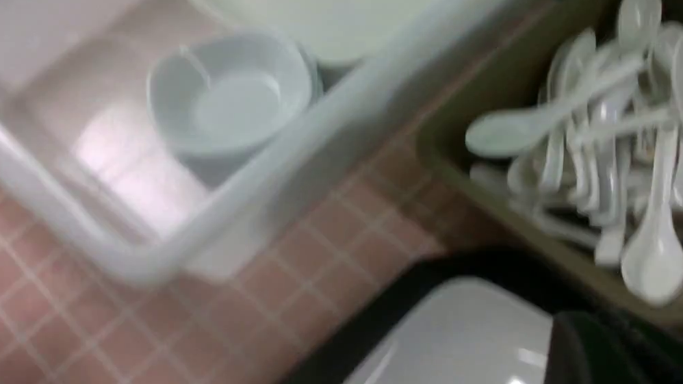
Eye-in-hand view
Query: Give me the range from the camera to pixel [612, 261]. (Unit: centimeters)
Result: 41.3
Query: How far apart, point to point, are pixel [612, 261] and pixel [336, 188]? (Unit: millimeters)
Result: 232
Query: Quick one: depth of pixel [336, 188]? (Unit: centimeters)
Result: 54.0
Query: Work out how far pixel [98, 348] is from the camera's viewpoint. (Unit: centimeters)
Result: 51.1
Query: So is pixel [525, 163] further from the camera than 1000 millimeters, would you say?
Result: No
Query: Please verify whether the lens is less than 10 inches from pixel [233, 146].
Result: No
